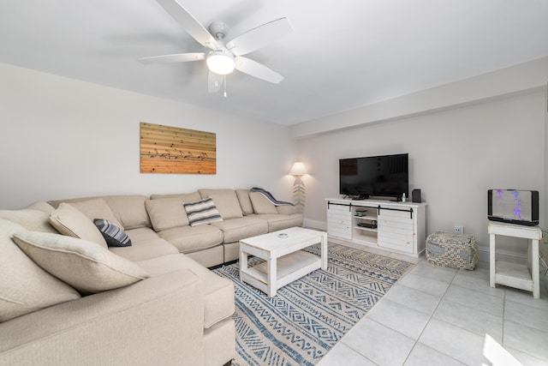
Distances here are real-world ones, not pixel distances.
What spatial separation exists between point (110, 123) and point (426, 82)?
4.11m

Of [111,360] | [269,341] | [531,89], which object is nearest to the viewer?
[111,360]

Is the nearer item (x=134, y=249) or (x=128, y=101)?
(x=134, y=249)

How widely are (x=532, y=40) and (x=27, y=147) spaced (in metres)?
5.07

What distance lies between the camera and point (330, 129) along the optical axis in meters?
4.09

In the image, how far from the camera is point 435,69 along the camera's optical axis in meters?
2.41

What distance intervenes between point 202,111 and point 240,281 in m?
2.74

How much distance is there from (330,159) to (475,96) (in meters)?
2.33

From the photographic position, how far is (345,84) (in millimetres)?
2756

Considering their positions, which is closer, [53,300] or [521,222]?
[53,300]

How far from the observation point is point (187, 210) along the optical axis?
9.50 ft

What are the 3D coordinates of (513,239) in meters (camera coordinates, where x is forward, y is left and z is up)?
(2.56, -2.86, -0.67)

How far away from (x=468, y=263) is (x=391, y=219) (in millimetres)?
931

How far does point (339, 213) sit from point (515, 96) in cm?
260

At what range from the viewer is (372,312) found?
1.74 meters

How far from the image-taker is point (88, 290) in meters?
0.86

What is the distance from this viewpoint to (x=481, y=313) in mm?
1696

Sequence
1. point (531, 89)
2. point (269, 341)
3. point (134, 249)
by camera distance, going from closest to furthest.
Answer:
point (269, 341)
point (134, 249)
point (531, 89)

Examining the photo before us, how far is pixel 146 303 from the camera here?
86 centimetres

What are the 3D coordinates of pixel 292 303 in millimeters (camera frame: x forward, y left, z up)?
(1888, -162, -1054)

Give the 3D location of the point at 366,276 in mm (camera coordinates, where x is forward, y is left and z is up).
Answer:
(2369, -1026, -1030)

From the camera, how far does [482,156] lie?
9.04 feet

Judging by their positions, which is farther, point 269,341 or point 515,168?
point 515,168
